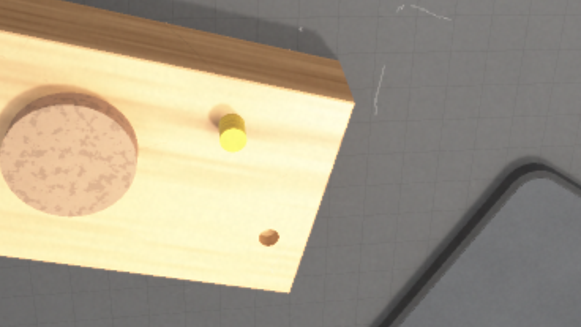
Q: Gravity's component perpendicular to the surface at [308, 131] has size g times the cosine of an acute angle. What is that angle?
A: 0°.
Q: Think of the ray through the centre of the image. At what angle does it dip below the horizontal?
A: 58°.
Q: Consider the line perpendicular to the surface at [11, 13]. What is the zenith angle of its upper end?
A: 90°.
